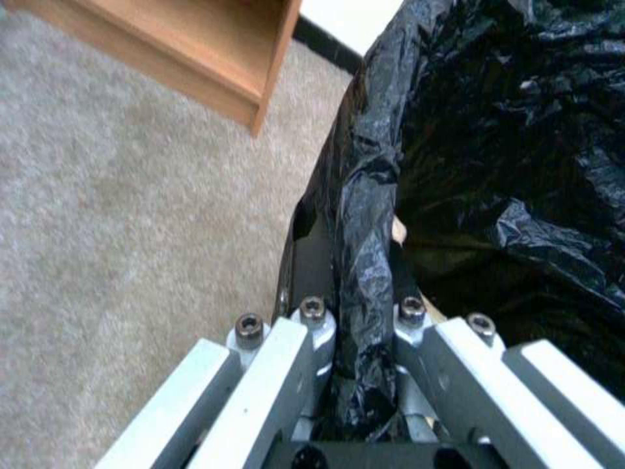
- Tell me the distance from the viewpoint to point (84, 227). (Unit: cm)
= 38.2
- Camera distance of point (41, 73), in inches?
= 17.4
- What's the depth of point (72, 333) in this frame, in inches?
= 13.1
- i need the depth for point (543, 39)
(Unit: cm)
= 15.8
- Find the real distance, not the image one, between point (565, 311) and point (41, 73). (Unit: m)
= 0.626
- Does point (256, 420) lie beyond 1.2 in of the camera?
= Yes
